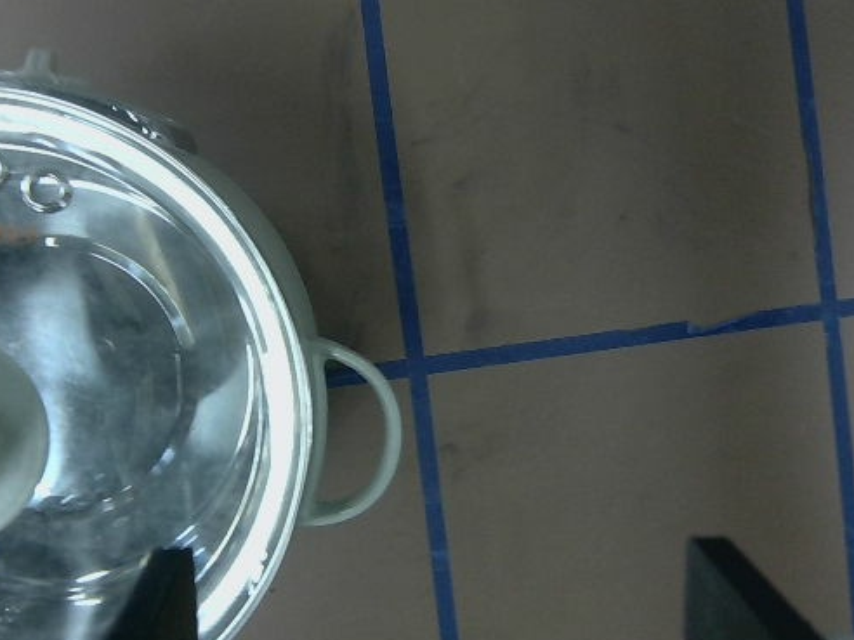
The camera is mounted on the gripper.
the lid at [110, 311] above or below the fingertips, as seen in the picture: above
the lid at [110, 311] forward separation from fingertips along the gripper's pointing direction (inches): 7
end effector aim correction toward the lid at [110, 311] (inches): left 5; up 1
